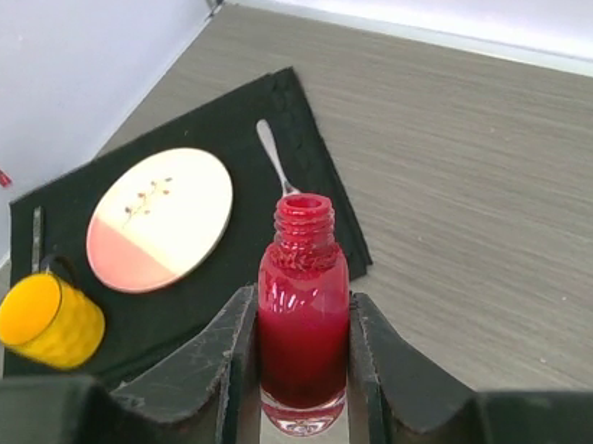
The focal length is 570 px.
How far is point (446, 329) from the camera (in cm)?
54.6
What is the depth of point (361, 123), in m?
0.71
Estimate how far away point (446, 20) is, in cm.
74.2
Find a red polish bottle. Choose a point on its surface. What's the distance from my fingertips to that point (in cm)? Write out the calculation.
Where the fingertips would meet: pixel (307, 304), depth ≈ 14.9 cm
Red polish bottle: pixel (305, 265), depth ≈ 11.5 cm
Forward = object depth - fingertip depth = 11.5 - 14.9 = -3.4 cm
Right of the fingertips ≈ 0.0 cm
Down from the fingertips ≈ -1.2 cm
Straight-line distance = √(forward² + right² + down²) = √((-3.4)² + 0.0² + (-1.2)²) = 3.6 cm
